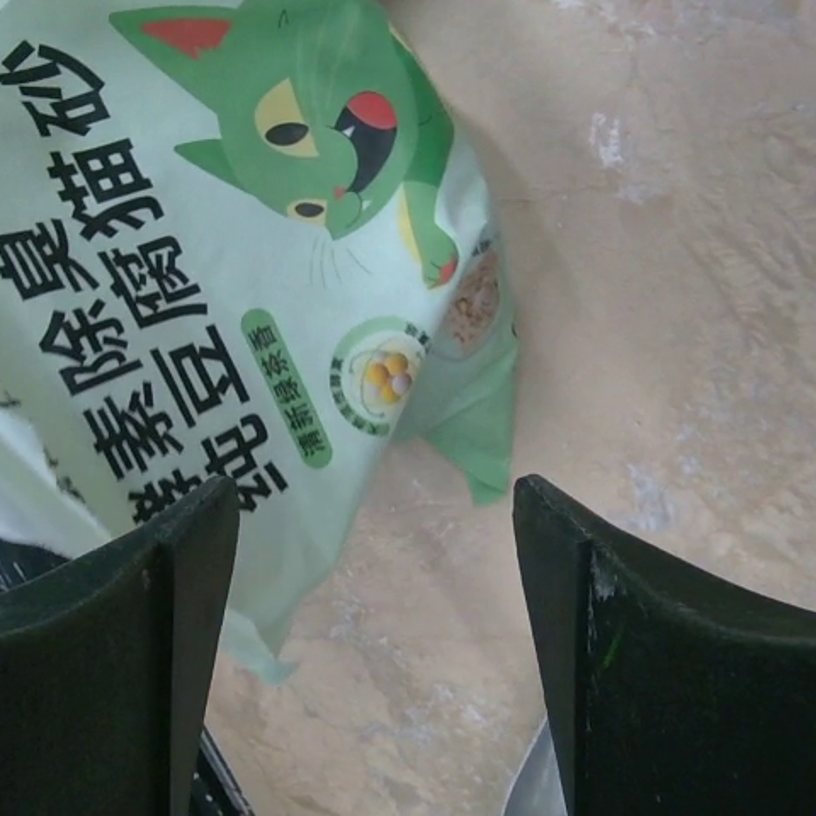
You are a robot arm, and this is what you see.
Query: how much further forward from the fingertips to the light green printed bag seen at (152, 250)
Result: That'd be 7.9 centimeters.
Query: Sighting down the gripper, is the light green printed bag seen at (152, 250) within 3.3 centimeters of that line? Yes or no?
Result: no
